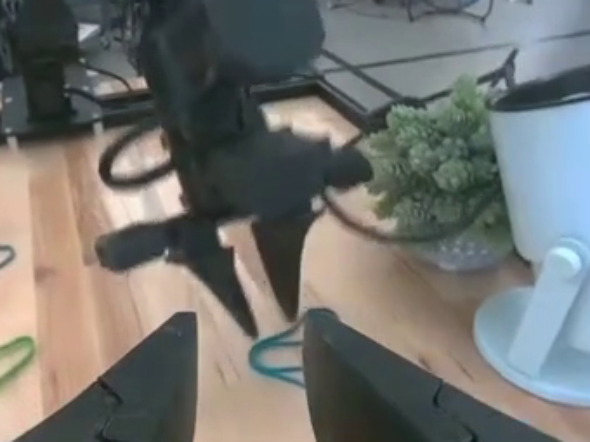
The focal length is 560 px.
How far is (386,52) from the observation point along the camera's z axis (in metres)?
3.751

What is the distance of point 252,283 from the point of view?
1.523ft

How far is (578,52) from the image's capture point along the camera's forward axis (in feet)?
12.188

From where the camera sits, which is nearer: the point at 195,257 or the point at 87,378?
the point at 195,257

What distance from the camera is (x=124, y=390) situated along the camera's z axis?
6.8 centimetres

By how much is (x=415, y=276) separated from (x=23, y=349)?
12.36 inches

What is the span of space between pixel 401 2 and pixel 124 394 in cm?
500.8

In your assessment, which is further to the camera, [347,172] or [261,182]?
[347,172]

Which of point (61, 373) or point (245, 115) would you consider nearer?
point (245, 115)

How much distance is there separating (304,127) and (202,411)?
1.481 feet

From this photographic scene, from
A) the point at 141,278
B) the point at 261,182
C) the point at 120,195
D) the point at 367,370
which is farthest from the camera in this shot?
the point at 120,195

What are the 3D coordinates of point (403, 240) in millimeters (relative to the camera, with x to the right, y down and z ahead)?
(80, 15, 452)

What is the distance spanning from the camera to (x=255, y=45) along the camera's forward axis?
26.5 centimetres

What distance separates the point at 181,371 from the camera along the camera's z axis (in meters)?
0.077

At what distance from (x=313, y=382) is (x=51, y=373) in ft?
1.074

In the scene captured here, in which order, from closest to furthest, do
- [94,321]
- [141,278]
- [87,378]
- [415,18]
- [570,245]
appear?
[570,245] → [87,378] → [94,321] → [141,278] → [415,18]

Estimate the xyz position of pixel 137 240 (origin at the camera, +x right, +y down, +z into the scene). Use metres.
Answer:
(-0.091, 0.011, 0.315)

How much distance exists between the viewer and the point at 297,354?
1.310ft

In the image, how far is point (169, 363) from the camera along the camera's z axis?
0.078m

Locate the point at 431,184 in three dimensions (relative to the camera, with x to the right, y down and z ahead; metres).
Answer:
(0.093, -0.025, 0.417)

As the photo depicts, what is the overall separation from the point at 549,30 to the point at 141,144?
4.147m

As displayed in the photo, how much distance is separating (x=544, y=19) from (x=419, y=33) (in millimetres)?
978

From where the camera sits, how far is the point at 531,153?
0.324 metres
